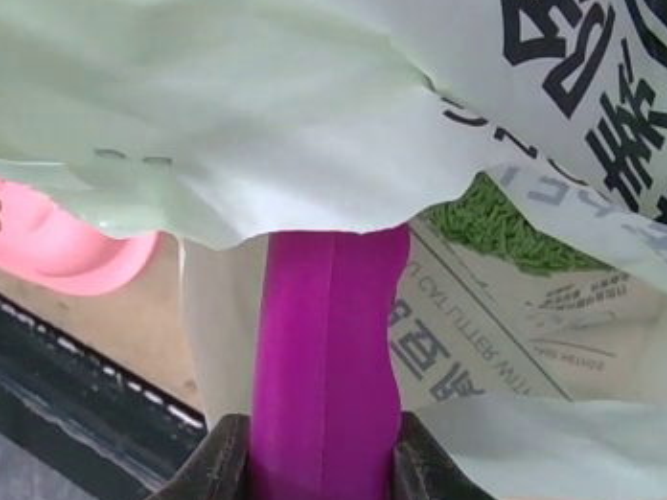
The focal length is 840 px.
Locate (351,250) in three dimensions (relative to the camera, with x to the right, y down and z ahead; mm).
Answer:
(3, 0, 136)

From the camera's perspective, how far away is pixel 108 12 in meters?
0.115

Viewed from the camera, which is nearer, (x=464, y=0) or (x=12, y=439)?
(x=464, y=0)

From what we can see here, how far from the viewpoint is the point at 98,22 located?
11.6cm

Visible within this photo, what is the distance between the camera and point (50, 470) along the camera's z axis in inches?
22.84

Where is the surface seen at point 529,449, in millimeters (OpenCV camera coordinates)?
(36, 36, 149)

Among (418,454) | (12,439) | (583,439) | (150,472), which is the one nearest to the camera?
(418,454)

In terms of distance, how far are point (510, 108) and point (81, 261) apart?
0.278 metres

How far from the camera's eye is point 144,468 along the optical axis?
53.3 cm

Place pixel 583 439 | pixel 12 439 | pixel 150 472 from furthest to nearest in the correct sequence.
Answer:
pixel 12 439 → pixel 150 472 → pixel 583 439

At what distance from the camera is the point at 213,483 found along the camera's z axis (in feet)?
0.338

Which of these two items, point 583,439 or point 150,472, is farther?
point 150,472

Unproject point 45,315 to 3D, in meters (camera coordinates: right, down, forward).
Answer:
(-0.187, 0.043, 0.538)

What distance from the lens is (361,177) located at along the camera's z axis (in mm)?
124

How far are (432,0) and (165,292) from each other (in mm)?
376

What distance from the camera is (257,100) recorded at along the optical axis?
0.403 feet

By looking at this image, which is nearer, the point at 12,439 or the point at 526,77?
the point at 526,77

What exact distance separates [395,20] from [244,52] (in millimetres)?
22

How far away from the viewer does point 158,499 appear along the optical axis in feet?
0.325

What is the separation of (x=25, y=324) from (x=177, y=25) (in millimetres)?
469

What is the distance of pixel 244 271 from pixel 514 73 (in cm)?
5.5

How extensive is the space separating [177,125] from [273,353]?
0.036m

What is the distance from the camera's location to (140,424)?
523mm
